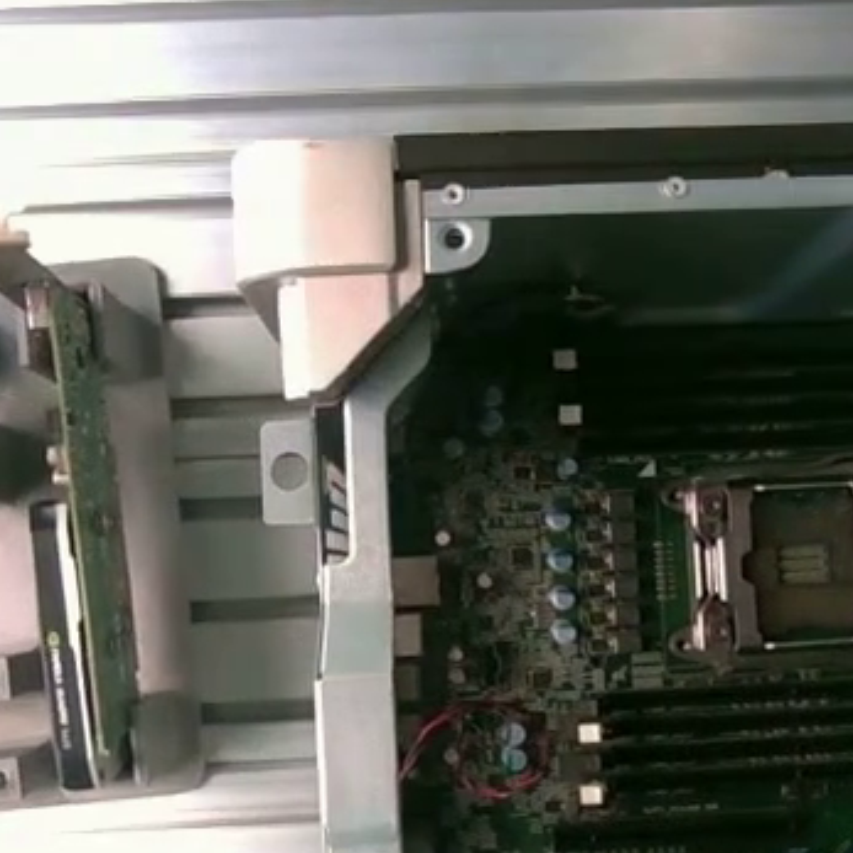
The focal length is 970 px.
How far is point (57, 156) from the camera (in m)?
0.384
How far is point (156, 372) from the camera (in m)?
0.376
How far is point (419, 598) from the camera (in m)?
0.332
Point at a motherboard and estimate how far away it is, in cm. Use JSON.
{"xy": [731, 669], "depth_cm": 36.1}
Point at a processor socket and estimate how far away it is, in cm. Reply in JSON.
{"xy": [802, 551], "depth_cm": 36.3}
